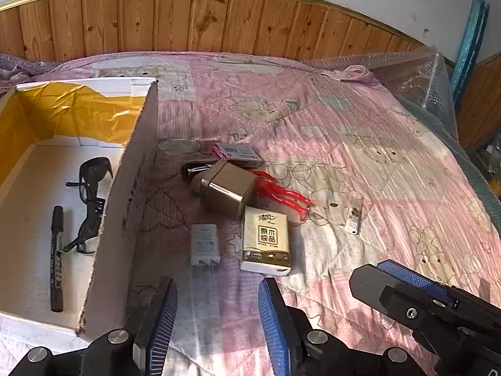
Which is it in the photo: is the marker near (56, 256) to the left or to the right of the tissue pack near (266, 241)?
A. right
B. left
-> B
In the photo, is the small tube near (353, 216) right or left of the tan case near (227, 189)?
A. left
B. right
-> B
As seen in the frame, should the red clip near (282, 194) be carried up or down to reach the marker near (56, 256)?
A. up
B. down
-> B
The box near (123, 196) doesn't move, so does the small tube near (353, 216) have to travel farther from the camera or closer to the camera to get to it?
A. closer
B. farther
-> A
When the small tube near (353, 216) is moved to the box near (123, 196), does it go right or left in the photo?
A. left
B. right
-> A
